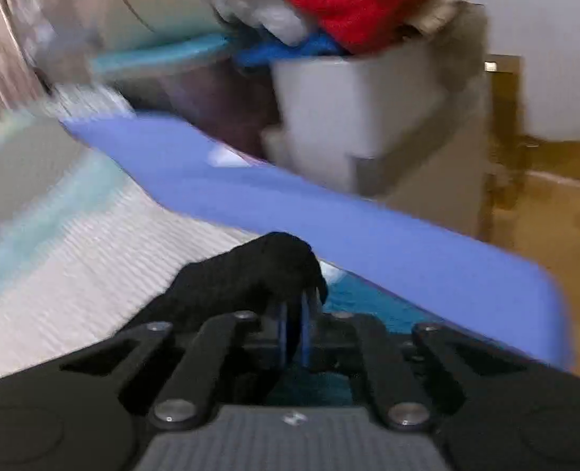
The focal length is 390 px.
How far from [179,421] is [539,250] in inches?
45.21

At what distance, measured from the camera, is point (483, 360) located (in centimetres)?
7.4

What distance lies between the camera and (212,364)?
7.3 centimetres

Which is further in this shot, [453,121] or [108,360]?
[453,121]

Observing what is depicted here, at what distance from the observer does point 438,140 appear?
46.9 centimetres

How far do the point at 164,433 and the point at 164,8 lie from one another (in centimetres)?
49.9

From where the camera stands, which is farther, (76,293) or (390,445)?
(76,293)

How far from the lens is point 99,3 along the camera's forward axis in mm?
468

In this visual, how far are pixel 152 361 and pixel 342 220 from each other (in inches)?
9.78

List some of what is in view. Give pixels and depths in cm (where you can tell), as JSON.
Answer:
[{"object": "black pants", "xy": [242, 276]}, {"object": "white bin", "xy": [353, 101], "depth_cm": 34.9}]

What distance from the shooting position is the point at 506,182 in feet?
3.525

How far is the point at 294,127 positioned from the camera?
16.03 inches

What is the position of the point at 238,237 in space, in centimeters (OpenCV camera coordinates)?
(-4.2, 0.2, 32.1)

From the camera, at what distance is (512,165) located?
106.1 centimetres

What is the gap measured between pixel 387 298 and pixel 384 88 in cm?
21.7

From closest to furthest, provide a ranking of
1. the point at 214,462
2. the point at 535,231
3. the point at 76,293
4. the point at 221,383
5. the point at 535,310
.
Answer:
the point at 214,462
the point at 221,383
the point at 535,310
the point at 76,293
the point at 535,231

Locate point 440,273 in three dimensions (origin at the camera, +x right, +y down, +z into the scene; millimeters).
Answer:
(98, 26, 245)

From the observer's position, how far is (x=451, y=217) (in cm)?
59.4
